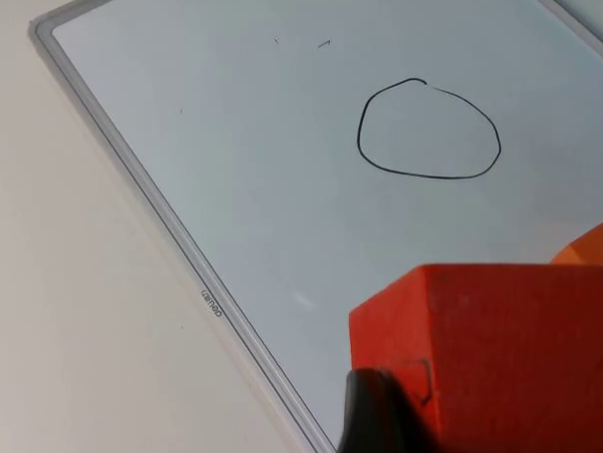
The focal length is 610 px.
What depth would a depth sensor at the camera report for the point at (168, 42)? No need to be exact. ~20 inches
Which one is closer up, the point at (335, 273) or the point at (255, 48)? The point at (335, 273)
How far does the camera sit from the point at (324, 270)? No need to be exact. ~16 inches
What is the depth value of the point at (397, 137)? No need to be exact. ~18 inches
